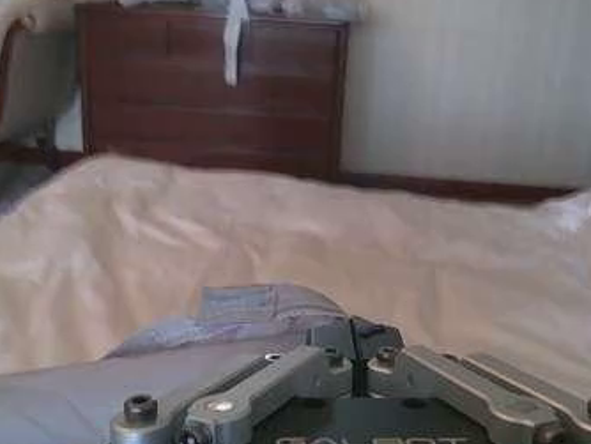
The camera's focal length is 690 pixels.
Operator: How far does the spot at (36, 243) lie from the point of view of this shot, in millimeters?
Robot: 1180 millimeters
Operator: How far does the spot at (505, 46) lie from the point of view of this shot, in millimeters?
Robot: 3273 millimeters
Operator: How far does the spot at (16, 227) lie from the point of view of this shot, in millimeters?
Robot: 1238 millimeters
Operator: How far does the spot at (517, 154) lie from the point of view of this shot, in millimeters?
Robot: 3447 millimeters
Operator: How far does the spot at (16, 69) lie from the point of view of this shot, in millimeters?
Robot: 2821 millimeters
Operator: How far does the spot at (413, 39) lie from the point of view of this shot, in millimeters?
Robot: 3305 millimeters
